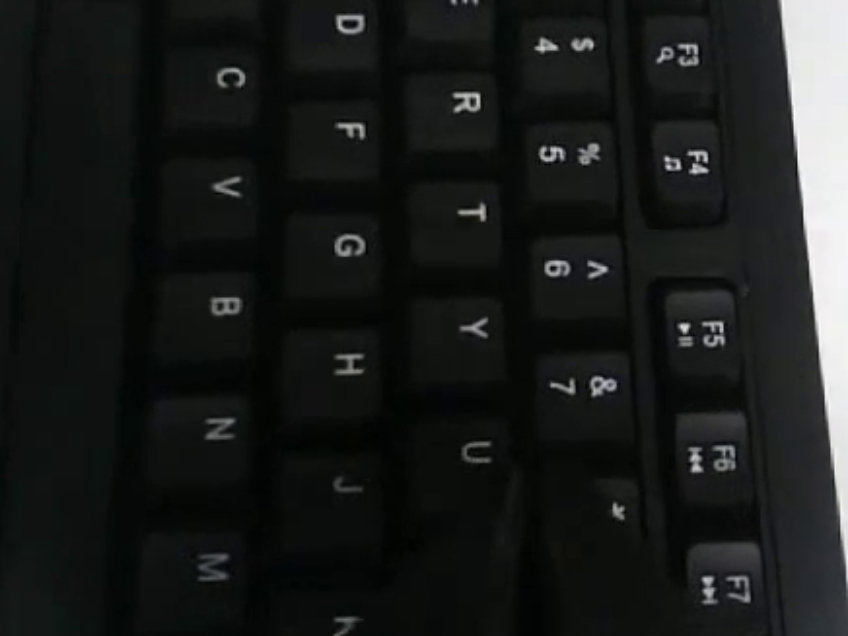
Prompt: Camera view: the keyboard at (x=349, y=203) left or right of the gripper?
Response: left

